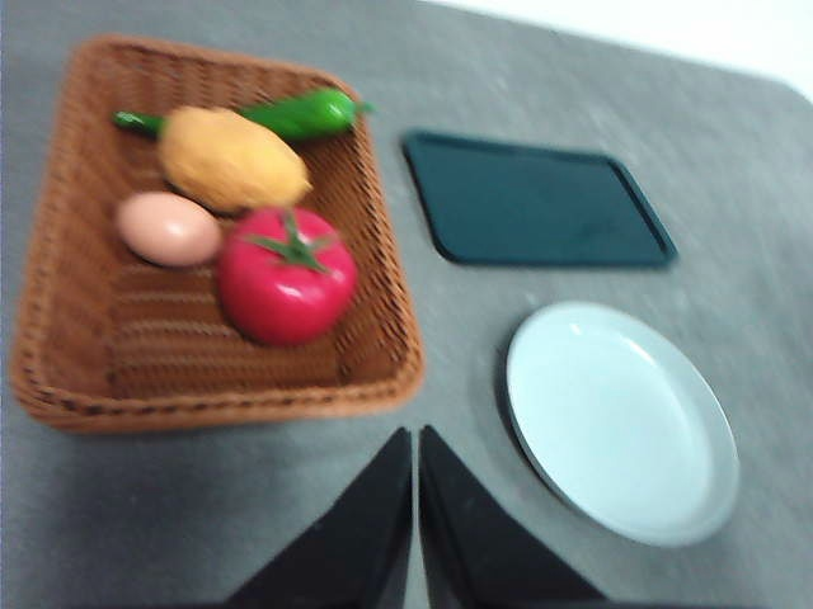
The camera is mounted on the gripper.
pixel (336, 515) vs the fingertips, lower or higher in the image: Lower.
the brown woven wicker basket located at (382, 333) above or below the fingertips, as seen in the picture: Above.
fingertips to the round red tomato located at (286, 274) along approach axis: 0.191 m.
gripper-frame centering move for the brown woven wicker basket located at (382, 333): Left by 0.021 m, down by 0.066 m.
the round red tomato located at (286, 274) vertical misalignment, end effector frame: Down by 0.022 m.
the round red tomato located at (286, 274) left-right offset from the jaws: Left by 0.071 m.
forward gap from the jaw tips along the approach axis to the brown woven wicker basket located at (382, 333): 0.214 m.
